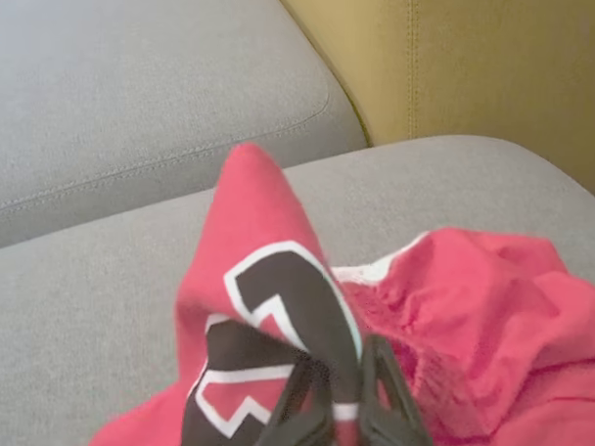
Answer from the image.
Estimate the distance from the camera to the spot at [159, 375]. I need it in centimeters.
About 25.5 centimeters.
Which one is more distant from the lens: the spot at [330, 192] or the spot at [220, 69]?
The spot at [220, 69].
Compute the depth of the spot at [428, 390] in camera coordinates. I need it in centimeters.
About 16.5 centimeters.
Could you estimate how far the spot at [152, 347] is from the camera? I need it in centimeters.
About 27.1 centimeters.
Judging by depth only, is the spot at [71, 231] nearer to the viewer than the spot at [337, 341]?
No.
Determine the distance from the spot at [71, 231] to the spot at [330, 192]. I need it in centimeters.
About 20.9 centimeters.
